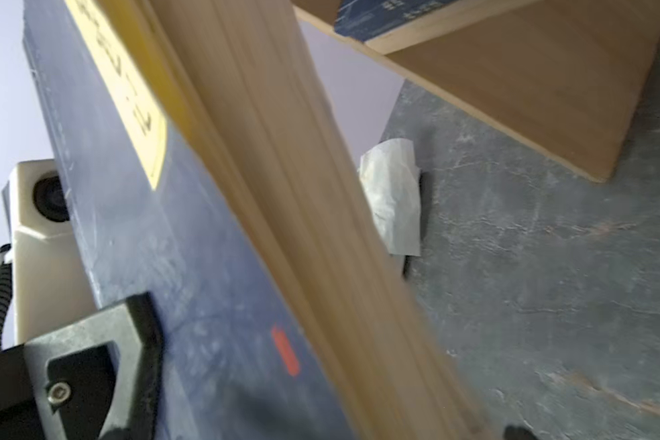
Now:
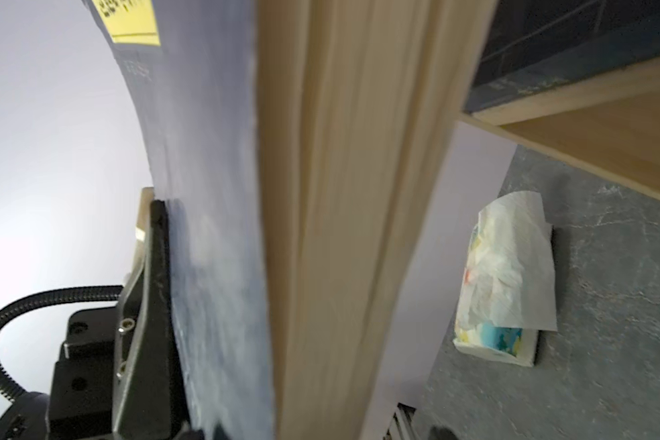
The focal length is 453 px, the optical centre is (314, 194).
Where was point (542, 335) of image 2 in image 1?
[408, 259]
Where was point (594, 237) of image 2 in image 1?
[452, 177]
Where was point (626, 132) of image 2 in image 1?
[479, 71]
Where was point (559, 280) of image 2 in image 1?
[423, 214]
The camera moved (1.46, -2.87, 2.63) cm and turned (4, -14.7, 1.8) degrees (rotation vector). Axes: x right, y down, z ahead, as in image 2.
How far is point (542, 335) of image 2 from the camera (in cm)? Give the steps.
In image 1: (408, 259)
Lens distortion: small, but non-square pixels can throw off triangulation
Estimated depth: about 45.2 cm
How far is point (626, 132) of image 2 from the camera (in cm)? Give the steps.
In image 1: (479, 71)
Lens distortion: small, but non-square pixels can throw off triangulation
Estimated depth: about 23.2 cm
